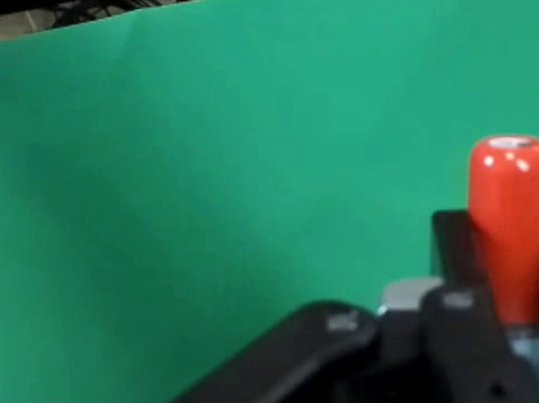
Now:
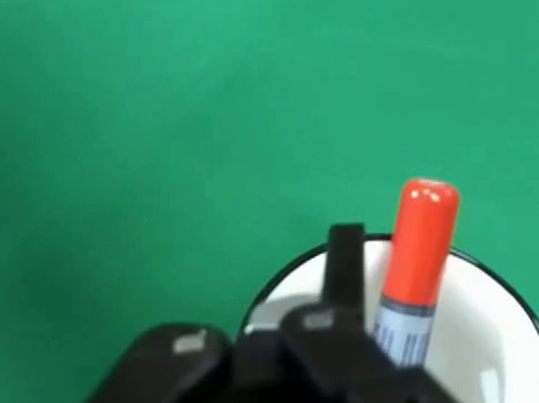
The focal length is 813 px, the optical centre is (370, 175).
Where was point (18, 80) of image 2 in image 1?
[121, 209]
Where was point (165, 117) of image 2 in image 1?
[253, 250]
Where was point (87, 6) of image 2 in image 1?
[182, 132]
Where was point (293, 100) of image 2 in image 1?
[369, 233]
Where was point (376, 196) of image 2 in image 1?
hidden
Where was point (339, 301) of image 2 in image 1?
on the gripper
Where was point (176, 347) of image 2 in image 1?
on the gripper
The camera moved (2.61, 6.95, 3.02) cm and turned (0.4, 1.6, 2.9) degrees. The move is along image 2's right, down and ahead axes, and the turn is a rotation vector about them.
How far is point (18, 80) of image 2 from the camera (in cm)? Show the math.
Match in image 1: (121, 209)
Lens distortion: small
Without the rotation = (121, 209) rotated by (-0.4, -1.6, -2.9) degrees = (98, 228)
Disparity in y = 228 − 80 = 148 px
Pixels from centre = 228 − 175 = 53 px
Depth = (focal length × move down − pixels from centre × move ahead) / disparity = (813 × 6.95 − 53 × 3.02) / 148 = (5650.35 − 160.06) / 148 = 5490.29 / 148 = 37.1 cm
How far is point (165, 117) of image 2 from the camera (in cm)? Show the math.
Match in image 1: (253, 250)
Lens distortion: small
Without the rotation = (253, 250) rotated by (-0.4, -1.6, -2.9) degrees = (234, 262)
Disparity in y = 262 − 117 = 145 px
Pixels from centre = 262 − 175 = 87 px
Depth = (focal length × move down − pixels from centre × move ahead) / disparity = (813 × 6.95 − 87 × 3.02) / 145 = (5650.35 − 262.74) / 145 = 5387.61 / 145 = 37.2 cm
